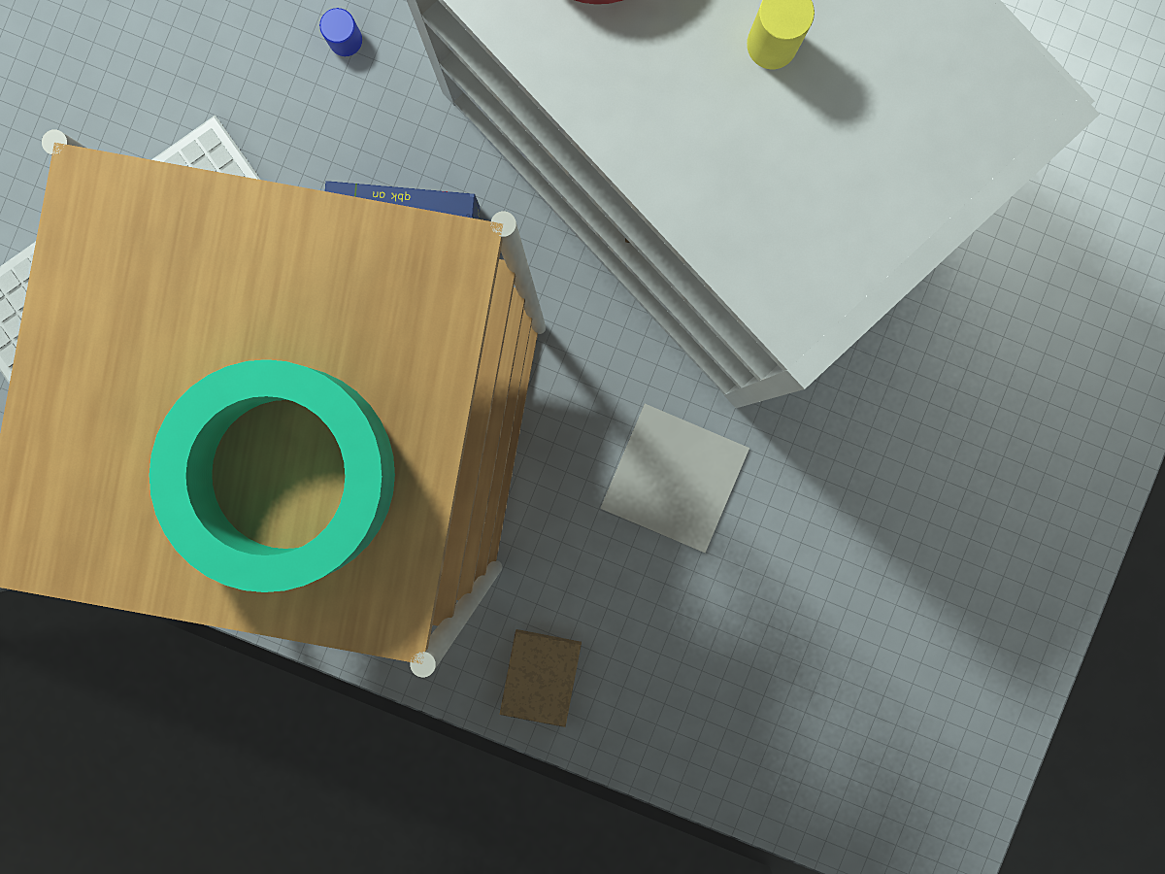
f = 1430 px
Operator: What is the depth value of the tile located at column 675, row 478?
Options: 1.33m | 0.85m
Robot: 1.33m
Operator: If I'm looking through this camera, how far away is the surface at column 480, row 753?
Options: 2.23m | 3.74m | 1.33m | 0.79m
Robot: 2.23m
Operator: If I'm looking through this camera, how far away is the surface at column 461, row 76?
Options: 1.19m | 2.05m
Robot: 1.19m
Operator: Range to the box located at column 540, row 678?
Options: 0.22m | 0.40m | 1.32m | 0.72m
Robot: 1.32m
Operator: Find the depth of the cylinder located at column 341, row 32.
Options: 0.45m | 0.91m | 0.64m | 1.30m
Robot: 1.30m
